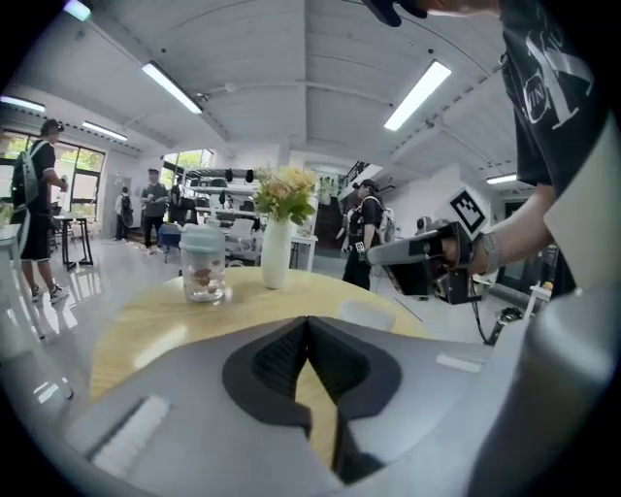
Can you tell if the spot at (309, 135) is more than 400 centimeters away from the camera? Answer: no
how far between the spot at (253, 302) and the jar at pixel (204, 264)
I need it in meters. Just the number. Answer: 0.128
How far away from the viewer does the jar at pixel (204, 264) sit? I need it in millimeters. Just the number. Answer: 247
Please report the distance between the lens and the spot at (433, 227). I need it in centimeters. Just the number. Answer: 16.6
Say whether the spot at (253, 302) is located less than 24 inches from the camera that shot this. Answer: yes
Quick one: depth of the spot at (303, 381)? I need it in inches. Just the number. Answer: 5.3
